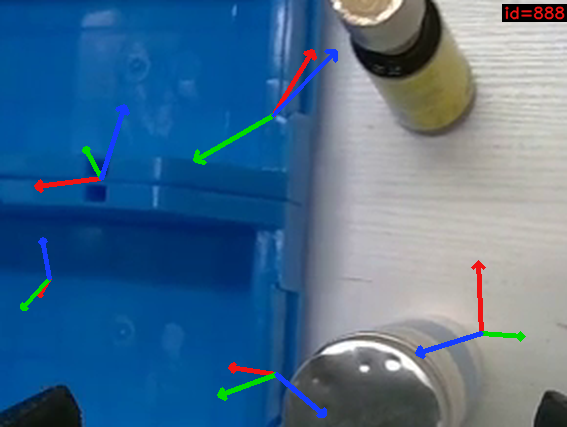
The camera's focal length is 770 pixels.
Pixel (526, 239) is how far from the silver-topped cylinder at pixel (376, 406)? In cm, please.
16.9 centimetres.
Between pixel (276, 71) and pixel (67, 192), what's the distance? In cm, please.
11.2 centimetres.
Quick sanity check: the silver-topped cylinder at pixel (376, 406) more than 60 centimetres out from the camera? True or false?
False.
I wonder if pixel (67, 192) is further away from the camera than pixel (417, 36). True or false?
True.
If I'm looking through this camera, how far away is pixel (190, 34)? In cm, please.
44.6 centimetres.
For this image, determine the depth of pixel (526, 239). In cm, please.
38.0 centimetres.
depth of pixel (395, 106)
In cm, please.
35.4 centimetres.
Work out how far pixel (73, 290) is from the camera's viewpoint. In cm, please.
46.0 centimetres.
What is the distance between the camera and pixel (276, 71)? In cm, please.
37.3 centimetres.
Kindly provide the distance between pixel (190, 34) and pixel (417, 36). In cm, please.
19.4 centimetres.
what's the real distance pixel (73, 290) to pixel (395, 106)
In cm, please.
22.5 centimetres.
